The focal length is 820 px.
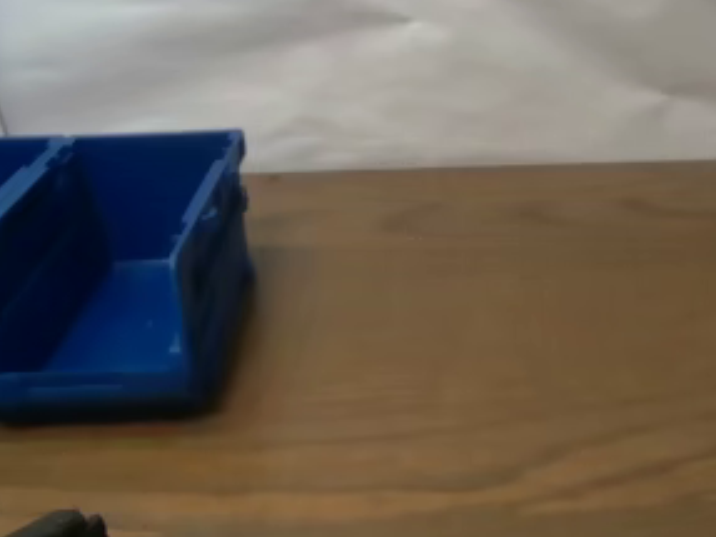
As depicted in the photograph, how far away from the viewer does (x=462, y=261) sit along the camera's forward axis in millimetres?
492

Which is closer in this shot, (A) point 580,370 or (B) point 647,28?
(A) point 580,370

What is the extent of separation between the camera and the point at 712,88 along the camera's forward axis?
56.9 centimetres

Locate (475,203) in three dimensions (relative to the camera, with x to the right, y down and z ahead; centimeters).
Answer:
(8.2, -4.5, 55.9)

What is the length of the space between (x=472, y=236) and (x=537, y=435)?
18.9cm

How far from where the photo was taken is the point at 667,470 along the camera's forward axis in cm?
32.6

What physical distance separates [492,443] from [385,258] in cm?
17.5

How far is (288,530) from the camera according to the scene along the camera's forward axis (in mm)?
323

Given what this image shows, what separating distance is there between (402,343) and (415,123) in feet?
0.740

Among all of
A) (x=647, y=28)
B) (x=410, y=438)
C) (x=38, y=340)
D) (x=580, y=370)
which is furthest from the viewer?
(x=647, y=28)

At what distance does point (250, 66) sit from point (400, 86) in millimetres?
103

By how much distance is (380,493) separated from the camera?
0.334m

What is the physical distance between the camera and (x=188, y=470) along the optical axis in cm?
35.8

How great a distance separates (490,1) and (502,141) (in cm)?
10.2

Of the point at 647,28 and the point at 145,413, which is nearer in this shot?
the point at 145,413

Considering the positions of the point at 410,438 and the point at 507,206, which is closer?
the point at 410,438

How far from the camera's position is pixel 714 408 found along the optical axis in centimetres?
35.7

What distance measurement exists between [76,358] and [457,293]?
0.198m

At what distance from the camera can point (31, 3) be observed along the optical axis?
57.0 cm

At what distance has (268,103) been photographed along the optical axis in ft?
1.949

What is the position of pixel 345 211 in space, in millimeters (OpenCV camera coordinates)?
(-6, -39, 560)

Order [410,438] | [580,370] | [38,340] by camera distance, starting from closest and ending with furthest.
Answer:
[410,438], [580,370], [38,340]

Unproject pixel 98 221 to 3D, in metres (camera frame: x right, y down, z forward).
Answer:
(-0.146, -0.027, 0.501)
